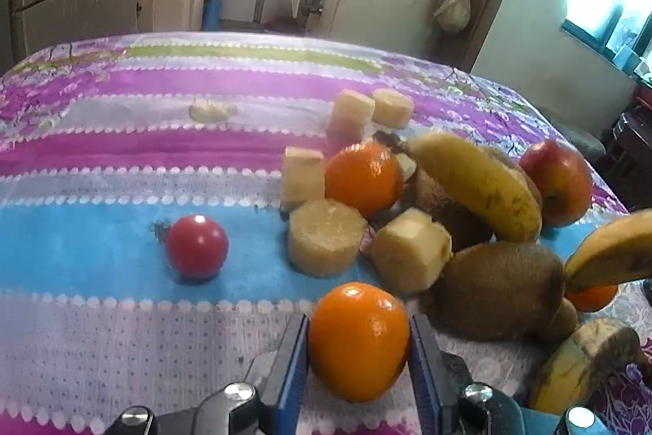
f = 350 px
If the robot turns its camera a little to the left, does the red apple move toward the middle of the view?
no
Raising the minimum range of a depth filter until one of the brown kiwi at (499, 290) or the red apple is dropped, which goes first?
the brown kiwi
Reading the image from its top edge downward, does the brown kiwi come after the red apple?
yes
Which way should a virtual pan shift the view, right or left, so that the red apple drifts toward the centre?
right
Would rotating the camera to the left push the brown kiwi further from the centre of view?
yes
